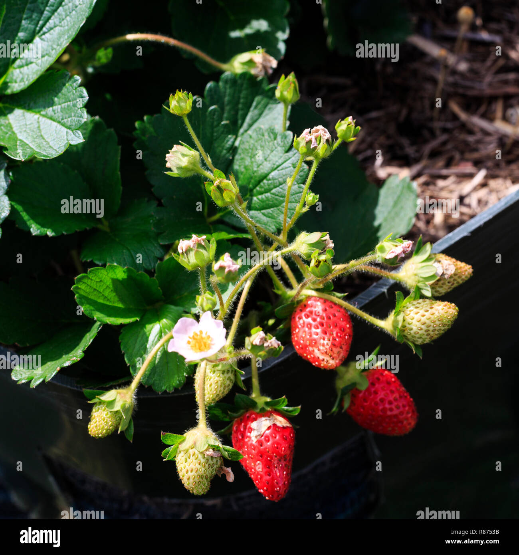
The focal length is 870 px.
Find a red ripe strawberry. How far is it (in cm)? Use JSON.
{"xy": [266, 451], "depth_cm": 34.4}
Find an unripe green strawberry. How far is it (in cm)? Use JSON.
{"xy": [426, 320], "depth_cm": 34.2}
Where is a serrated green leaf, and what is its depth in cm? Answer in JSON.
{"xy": [267, 175], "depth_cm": 39.0}
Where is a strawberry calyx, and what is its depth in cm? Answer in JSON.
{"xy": [246, 406], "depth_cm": 35.5}
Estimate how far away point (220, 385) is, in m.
0.338
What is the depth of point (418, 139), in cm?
54.9
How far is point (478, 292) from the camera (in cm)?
45.8
